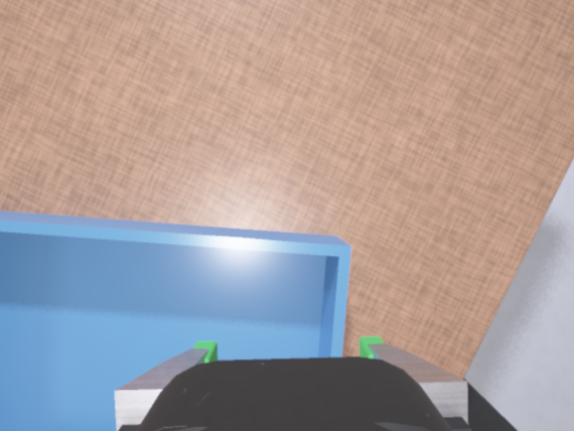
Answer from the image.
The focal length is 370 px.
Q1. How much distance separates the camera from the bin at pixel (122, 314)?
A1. 29.8cm

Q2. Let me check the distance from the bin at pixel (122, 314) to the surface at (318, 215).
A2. 17.8cm

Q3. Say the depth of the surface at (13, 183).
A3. 29.0cm

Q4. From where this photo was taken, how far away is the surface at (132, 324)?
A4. 29.9cm

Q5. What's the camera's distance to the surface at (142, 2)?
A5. 28.5cm

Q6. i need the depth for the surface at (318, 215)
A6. 30.2cm

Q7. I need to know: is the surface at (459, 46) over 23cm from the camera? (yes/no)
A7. Yes

